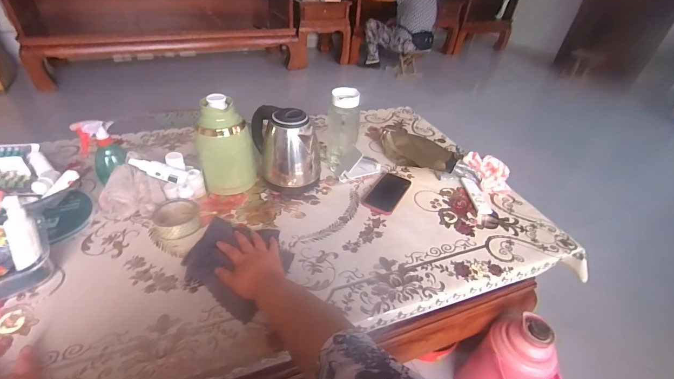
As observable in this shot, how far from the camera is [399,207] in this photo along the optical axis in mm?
806

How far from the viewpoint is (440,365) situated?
40.12 inches

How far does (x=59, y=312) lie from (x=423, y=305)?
63.6cm

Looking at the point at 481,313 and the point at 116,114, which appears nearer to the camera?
the point at 481,313

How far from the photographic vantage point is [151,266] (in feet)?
1.99

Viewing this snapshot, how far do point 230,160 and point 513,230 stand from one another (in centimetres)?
71.5

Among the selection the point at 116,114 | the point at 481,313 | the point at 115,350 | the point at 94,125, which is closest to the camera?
the point at 115,350

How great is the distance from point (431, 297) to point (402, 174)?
0.41 meters

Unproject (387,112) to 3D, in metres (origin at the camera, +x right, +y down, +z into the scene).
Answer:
(0.199, -0.306, 1.238)

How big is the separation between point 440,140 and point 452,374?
76.8 cm

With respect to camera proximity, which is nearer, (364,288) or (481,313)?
(364,288)

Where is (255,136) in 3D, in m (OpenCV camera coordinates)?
(-0.224, -0.144, 0.858)

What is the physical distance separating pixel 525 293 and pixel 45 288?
109.8 cm

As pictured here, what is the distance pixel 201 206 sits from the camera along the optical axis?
0.74m

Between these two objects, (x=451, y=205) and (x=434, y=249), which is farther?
(x=451, y=205)

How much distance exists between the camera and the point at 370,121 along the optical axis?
1186 mm

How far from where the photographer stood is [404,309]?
58.8cm

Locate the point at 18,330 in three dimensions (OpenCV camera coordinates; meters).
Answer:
(-0.507, 0.224, 0.499)

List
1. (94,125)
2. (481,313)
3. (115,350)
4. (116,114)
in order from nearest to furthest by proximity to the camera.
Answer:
(115,350) → (94,125) → (481,313) → (116,114)

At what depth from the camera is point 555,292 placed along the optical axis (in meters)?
1.03

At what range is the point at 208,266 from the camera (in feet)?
1.96

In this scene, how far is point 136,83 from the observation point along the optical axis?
7.503ft

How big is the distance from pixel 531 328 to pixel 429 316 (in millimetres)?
235
